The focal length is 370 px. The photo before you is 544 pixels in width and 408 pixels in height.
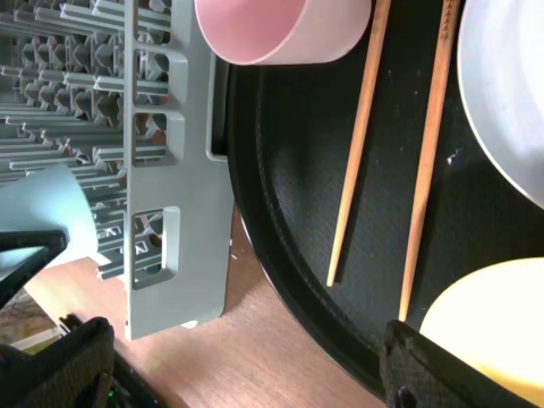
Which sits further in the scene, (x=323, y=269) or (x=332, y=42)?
(x=323, y=269)

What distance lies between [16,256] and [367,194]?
0.782 ft

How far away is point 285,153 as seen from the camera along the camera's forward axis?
0.28 m

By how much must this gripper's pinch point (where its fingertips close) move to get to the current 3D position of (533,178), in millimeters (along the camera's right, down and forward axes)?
(130, -47, 87)

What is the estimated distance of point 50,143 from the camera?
52.6 cm

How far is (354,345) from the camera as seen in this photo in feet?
0.87

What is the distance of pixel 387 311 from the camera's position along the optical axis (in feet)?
0.82

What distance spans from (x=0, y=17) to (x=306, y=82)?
46.9 cm

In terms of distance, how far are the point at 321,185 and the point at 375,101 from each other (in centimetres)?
6.7

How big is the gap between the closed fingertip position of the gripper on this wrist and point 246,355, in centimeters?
27.8

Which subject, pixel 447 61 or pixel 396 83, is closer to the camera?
pixel 447 61

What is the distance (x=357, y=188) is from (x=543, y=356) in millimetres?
133

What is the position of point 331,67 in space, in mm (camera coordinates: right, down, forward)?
(39, -91, 248)

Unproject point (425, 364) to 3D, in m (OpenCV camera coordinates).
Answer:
(0.030, 0.031, 0.073)

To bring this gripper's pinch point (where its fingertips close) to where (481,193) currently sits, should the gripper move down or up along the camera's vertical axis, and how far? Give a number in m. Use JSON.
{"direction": "up", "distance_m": 0.040}

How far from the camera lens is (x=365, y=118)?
0.24 meters

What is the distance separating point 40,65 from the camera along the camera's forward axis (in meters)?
0.49

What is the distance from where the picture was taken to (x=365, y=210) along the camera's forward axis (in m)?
0.25

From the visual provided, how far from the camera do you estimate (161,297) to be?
291 millimetres

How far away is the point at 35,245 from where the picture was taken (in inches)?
9.39

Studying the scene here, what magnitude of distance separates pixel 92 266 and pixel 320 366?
0.38 meters

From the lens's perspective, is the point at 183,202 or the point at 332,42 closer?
the point at 332,42

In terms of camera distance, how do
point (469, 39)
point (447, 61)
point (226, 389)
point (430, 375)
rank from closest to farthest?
point (430, 375) → point (469, 39) → point (447, 61) → point (226, 389)

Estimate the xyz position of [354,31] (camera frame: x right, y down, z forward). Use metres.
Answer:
(0.048, -0.101, 0.218)

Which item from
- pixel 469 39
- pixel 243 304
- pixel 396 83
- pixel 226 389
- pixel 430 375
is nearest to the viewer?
pixel 430 375

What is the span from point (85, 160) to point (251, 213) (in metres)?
0.28

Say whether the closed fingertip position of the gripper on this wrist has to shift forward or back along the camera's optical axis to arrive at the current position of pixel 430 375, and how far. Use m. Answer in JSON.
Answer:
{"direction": "back", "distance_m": 0.023}
